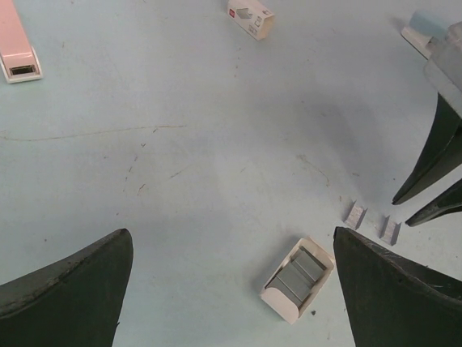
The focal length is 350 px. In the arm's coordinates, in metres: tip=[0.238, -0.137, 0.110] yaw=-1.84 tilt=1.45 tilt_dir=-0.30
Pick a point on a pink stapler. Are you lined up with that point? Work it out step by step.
Pink stapler: pixel (16, 53)
Going straight down, the gripper lands at: (194, 303)
Error right in the picture: about -0.156 m
Error up in the picture: about 0.173 m
Picture right, in the arm's axes = (cos(yaw), sin(yaw)) = (cos(-1.84), sin(-1.84)) = (-0.266, -0.964)
Picture up, in the arm's axes = (-sin(yaw), cos(yaw)) = (0.964, -0.266)
Move = error right * picture right + error up * picture up = -0.156 * (-0.266, -0.964) + 0.173 * (0.964, -0.266) = (0.208, 0.104) m
New position = tip + move = (0.238, -0.137) + (0.208, 0.104) = (0.446, -0.033) m
Length of the move = sqrt(0.208^2 + 0.104^2) = 0.233 m
Lined up (within 0.02 m)? 0.233 >= 0.02, so no
